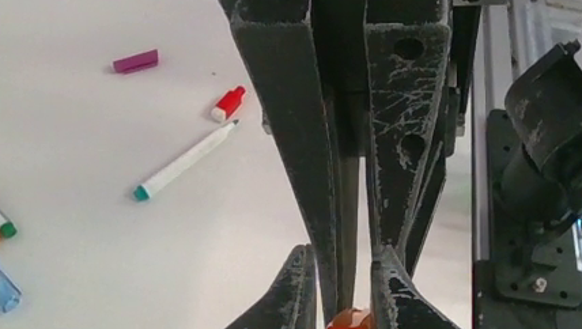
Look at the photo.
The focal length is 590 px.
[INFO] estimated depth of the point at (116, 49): 22.6 inches.
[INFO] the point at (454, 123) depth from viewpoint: 7.9 inches.
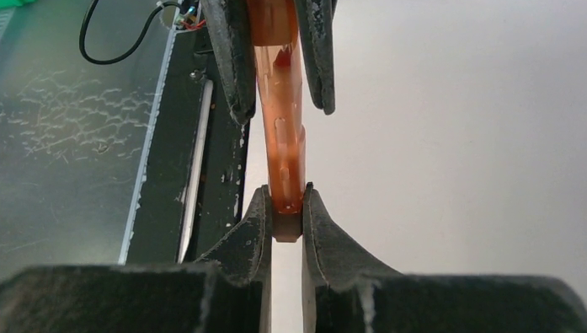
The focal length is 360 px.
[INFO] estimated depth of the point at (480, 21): 15.8 inches.
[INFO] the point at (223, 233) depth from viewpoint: 14.6 inches.
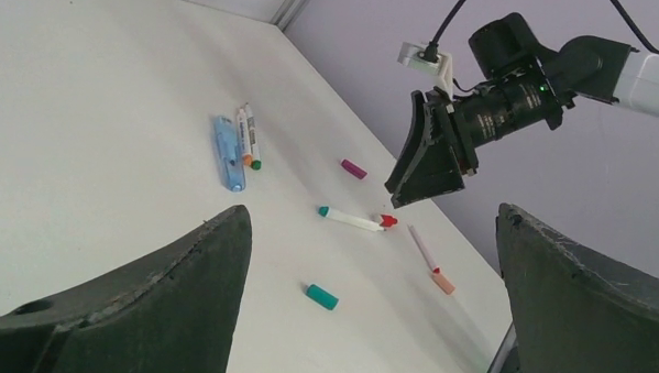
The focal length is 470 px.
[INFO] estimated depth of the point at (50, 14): 20.5 inches.
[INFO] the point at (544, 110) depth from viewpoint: 18.9 inches.
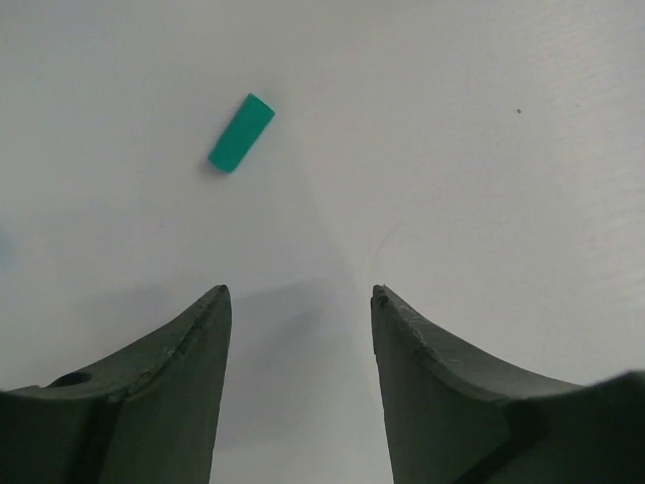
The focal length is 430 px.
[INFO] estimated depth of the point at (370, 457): 7.5 inches.
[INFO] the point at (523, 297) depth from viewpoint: 6.6 inches.
